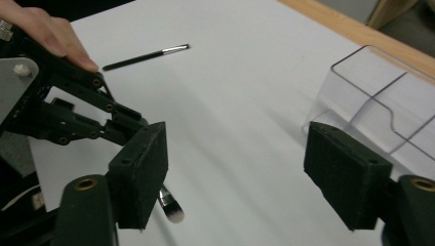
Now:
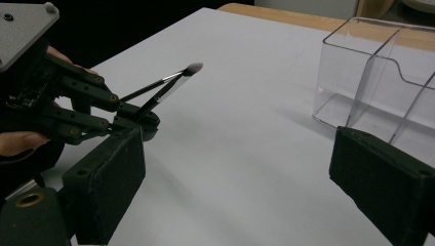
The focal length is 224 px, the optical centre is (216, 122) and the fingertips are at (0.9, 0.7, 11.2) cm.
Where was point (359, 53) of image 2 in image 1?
[360, 92]
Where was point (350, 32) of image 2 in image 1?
[359, 62]
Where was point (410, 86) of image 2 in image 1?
[396, 136]
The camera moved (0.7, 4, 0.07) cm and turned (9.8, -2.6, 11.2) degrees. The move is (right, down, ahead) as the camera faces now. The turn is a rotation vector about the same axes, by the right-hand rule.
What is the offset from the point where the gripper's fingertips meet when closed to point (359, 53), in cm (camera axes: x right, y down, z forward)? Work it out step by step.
Match in image 1: (360, 92)
Lens distortion: small
Corrected for the turn = (360, 92) rotated by (-9.8, 2.6, -11.2) degrees = (367, 101)
Shift in y = 101 - 53 = 48 px
Pixels from centre = 101 - 122 = -21 px
Depth = (focal length * move down - pixels from centre * move ahead) / shift = (224 * 4 - (-21) * 0.07) / 48 = (896 - (-1.47)) / 48 = 897.47 / 48 = 18.7 cm
Right of the camera = (x - centre x) * depth / focal length = (359 - 216) * 18.7 / 224 = 11.9 cm
Down from the camera = (y - centre y) * depth / focal length = (53 - 122) * 18.7 / 224 = -5.8 cm
Offset = (right, down, depth) - fingertips = (11.9, -5.8, 18.7) - (0.9, 0.7, 11.2) = (11.0, -6.5, 7.5) cm
Between the fingers? no
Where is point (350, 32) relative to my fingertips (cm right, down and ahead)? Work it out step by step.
Match in image 1: (359, 62)
Lens distortion: small
Corrected for the turn = (359, 62) rotated by (-9.8, 2.6, -11.2) degrees = (357, 73)
Shift in y = 73 - 32 = 41 px
Pixels from centre = 73 - 122 = -49 px
Depth = (focal length * move down - pixels from centre * move ahead) / shift = (224 * 4 - (-49) * 0.07) / 41 = (896 - (-3.43)) / 41 = 899.43 / 41 = 21.9 cm
Right of the camera ~ 13.2 cm
Down from the camera ~ -9.0 cm
Offset = (right, down, depth) - fingertips = (13.2, -9.0, 21.9) - (0.9, 0.7, 11.2) = (12.3, -9.7, 10.7) cm
Between the fingers? no
